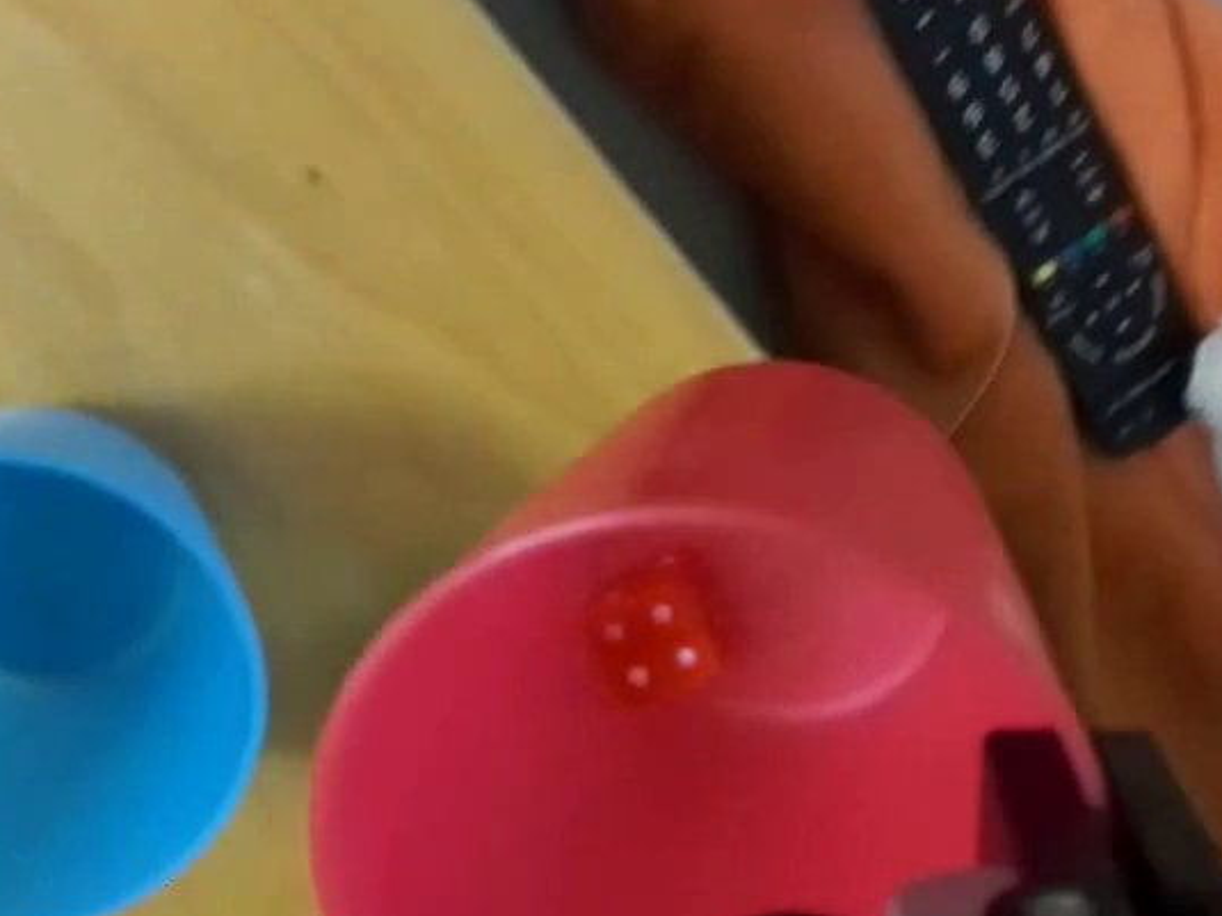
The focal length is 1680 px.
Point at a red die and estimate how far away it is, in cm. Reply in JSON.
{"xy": [649, 631], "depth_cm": 23.1}
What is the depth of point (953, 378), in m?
0.548
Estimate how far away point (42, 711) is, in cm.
32.5
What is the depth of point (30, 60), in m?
0.294
